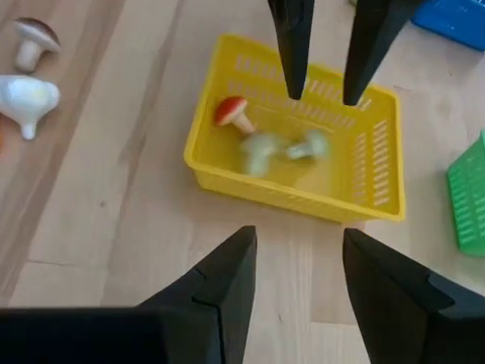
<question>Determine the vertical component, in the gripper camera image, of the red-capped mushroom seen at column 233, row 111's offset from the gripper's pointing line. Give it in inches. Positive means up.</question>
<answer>0.8</answer>
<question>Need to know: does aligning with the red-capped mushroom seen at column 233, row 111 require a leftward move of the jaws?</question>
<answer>Yes</answer>
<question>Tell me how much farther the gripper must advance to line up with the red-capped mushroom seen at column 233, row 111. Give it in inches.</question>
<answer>6.2</answer>
